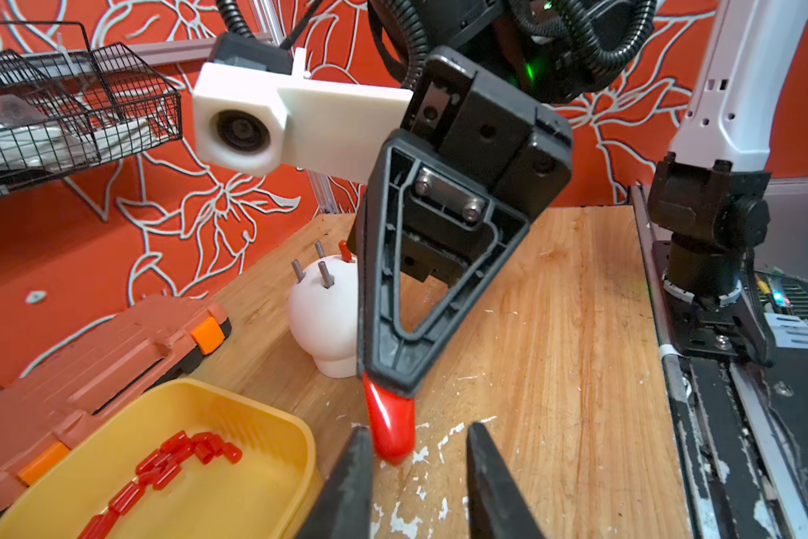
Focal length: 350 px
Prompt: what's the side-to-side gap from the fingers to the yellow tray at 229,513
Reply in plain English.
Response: Estimate: 0.161 m left.

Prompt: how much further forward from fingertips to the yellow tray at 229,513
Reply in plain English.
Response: 0.109 m more.

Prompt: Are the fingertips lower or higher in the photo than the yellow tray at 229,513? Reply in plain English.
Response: The fingertips are higher in the photo.

